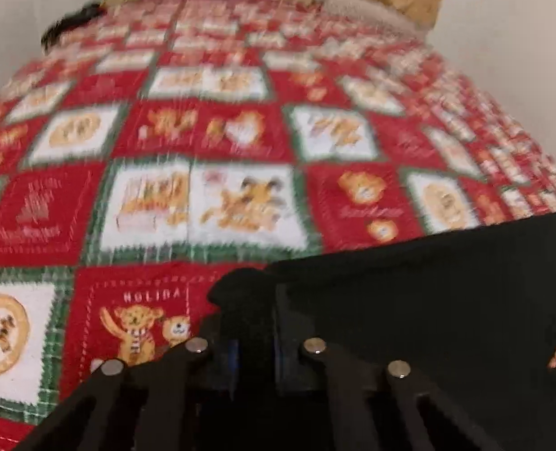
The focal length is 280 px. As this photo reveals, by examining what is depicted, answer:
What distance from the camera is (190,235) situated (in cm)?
15.9

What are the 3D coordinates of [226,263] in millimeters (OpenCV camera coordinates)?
(-29, 21, 154)

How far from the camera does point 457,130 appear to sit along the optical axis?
383 mm

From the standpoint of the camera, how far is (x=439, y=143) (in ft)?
1.02

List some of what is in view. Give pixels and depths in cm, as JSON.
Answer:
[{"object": "red patchwork bedspread", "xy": [183, 149], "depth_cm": 20.4}]

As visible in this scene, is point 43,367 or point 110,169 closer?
point 43,367

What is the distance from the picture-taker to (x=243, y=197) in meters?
0.18

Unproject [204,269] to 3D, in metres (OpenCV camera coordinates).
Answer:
(-0.041, 0.025, 0.148)

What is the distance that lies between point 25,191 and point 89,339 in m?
0.14

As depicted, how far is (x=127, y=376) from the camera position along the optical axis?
61 millimetres

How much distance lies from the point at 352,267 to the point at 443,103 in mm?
508

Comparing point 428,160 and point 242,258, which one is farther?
point 428,160

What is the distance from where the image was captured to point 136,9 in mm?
612

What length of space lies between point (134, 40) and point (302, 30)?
0.41 m

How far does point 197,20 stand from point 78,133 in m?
0.53

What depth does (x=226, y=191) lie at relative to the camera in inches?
7.30

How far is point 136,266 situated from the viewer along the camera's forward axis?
0.14m

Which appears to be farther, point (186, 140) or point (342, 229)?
point (186, 140)
